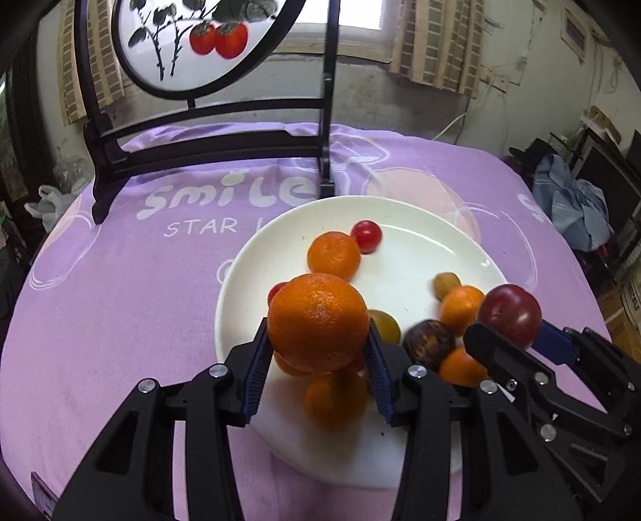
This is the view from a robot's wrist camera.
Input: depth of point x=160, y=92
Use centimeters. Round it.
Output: 22
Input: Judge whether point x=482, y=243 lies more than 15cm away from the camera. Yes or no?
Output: yes
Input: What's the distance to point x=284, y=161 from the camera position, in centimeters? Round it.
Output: 33
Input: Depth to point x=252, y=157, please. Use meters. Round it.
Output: 0.30
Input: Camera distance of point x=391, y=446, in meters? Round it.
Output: 0.13
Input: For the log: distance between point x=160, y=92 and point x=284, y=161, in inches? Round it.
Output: 8
